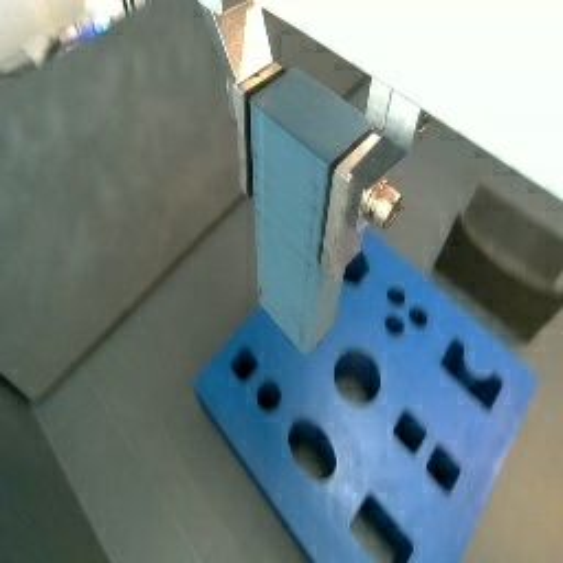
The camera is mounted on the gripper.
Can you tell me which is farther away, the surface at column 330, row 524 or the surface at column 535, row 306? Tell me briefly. The surface at column 535, row 306, it's more distant.
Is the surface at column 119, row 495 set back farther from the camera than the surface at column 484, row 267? No
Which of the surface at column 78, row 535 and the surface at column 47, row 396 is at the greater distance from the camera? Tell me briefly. Probably the surface at column 47, row 396.
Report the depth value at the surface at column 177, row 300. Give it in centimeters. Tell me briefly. 40.9 centimeters.
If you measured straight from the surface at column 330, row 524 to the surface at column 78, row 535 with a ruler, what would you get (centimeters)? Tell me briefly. It comes to 21.0 centimeters.
